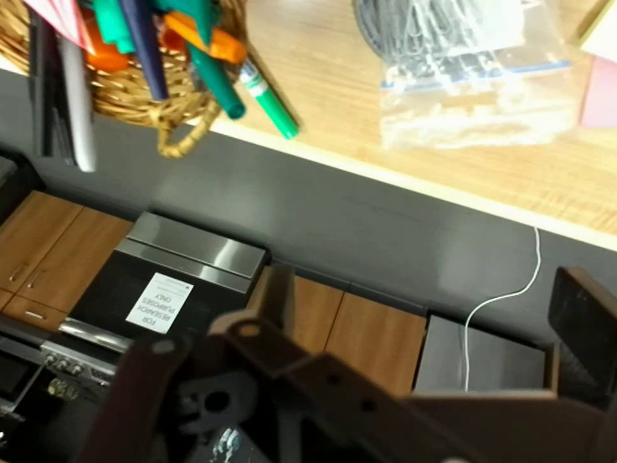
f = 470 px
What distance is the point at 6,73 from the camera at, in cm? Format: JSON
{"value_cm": 212.1}

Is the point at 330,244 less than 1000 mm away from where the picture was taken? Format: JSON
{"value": false}

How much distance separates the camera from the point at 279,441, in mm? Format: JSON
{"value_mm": 99}

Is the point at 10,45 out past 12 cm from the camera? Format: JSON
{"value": true}

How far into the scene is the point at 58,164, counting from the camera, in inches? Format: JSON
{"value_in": 102.1}

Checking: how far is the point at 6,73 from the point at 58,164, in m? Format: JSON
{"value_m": 0.573}

